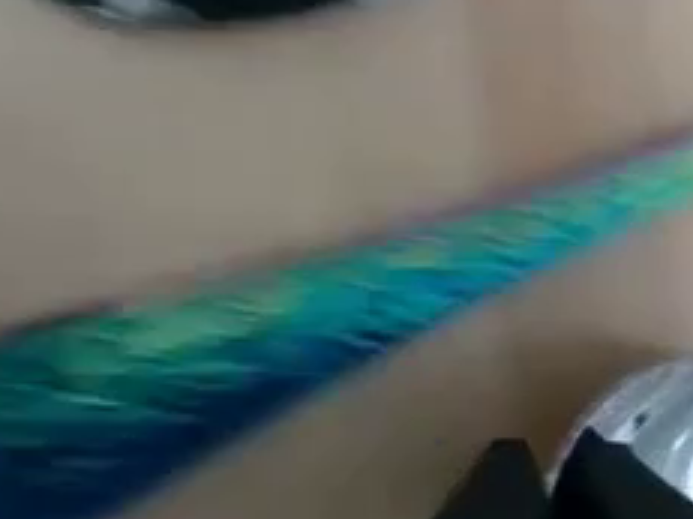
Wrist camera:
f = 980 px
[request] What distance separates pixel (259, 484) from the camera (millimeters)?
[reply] 99 mm
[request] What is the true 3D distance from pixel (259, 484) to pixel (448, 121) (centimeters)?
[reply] 4 cm
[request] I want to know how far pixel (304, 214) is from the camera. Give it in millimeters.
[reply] 99 mm
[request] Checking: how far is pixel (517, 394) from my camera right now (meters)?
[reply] 0.11 m
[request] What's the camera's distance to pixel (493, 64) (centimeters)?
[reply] 11 cm
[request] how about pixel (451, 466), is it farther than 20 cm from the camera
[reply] nope
